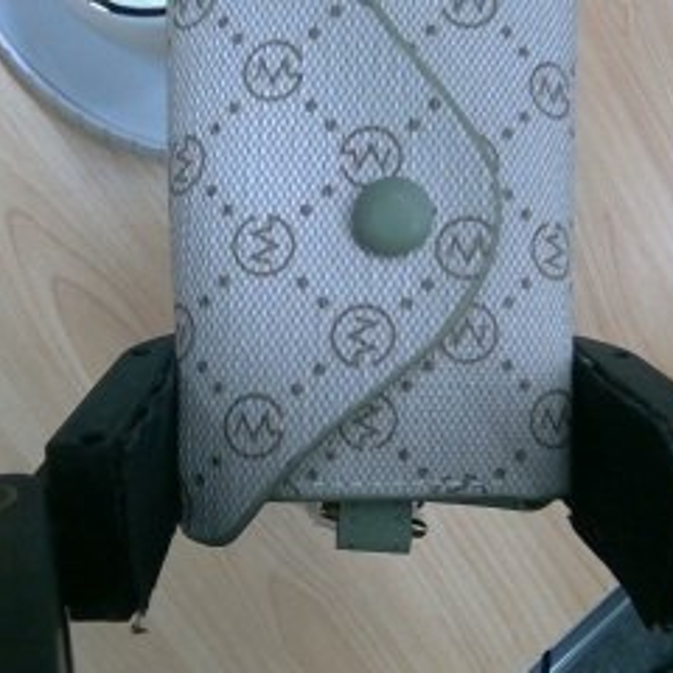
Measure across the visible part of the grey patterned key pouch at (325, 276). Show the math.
True size: about 5.3 cm
Opposite edges: (178, 276), (567, 276)
Apparent size = 567 - 178 = 389 px
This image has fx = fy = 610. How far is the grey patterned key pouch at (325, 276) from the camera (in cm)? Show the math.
Distance = focal length * true size / apparent size = 610 * 5.3 / 389 = 8.3 cm
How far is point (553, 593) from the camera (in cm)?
29.2
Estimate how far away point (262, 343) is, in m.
0.08
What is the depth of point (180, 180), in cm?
8.2
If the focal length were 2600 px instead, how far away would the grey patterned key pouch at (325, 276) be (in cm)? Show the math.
Distance = focal length * true size / apparent size = 2600 * 5.3 / 389 = 35.4 cm
